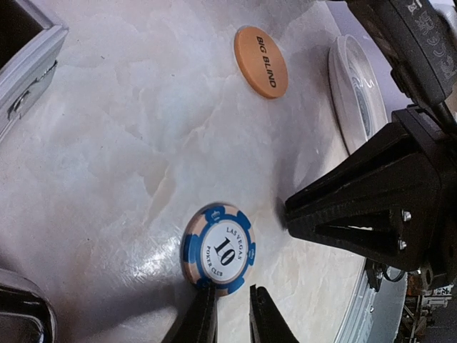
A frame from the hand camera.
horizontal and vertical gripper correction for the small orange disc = 17 mm right and 87 mm up
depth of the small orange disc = 140 mm
